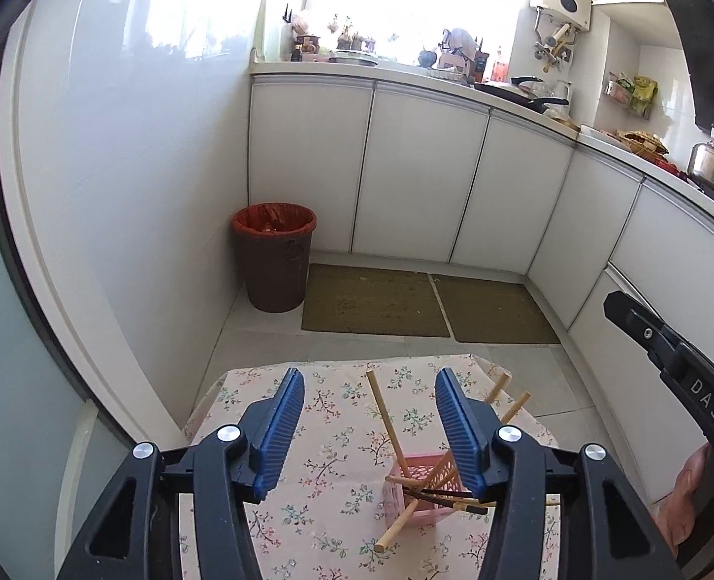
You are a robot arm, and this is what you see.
Range to point 419,115? Answer: 863 millimetres
Measure the straight-line distance from the pink basket near 429,492 to the floral-clothed bench near 321,535. Answer: 152 millimetres
What's the camera's distance to the floral-clothed bench near 321,535? Answer: 284 millimetres
What's the distance from my viewpoint to point 201,370? Answer: 727 millimetres
If I'm looking through this camera, how far away is the pink basket near 429,492? Answer: 268 millimetres
Which one is closer to the lens, point 197,175 or point 455,266, in this image? Answer: point 197,175
